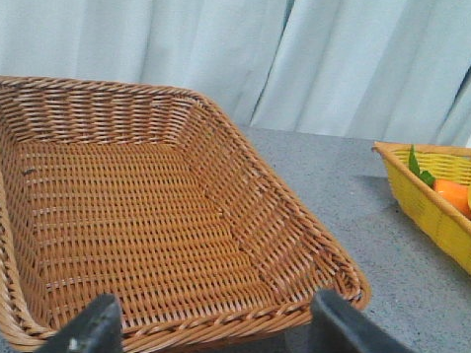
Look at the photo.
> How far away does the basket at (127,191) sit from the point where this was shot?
About 17.8 in.
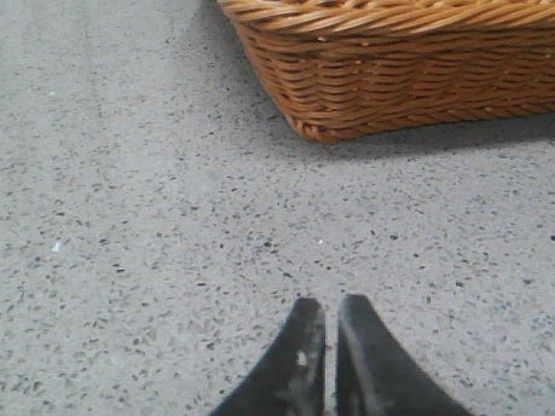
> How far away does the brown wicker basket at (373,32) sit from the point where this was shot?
About 8.0 in.
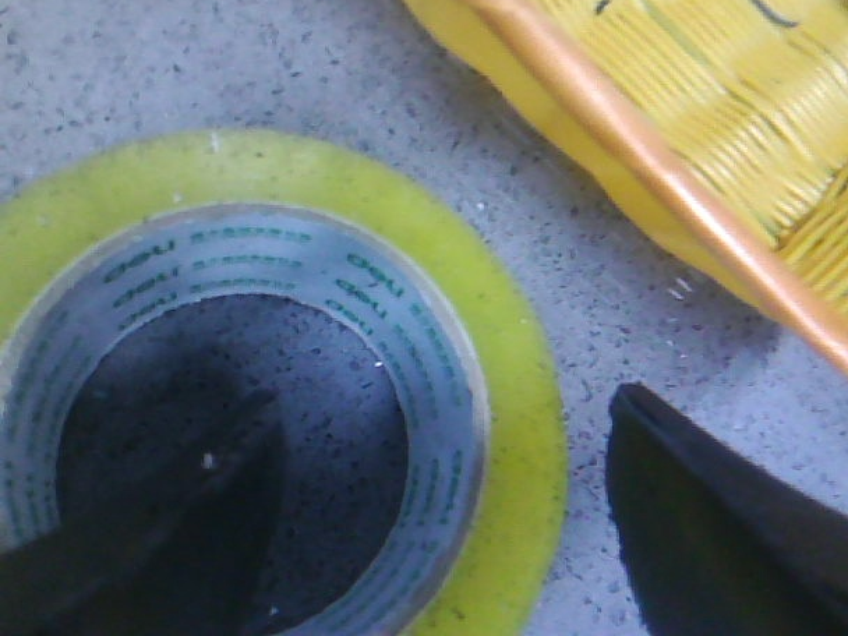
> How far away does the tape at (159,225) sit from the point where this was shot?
About 4.9 in.
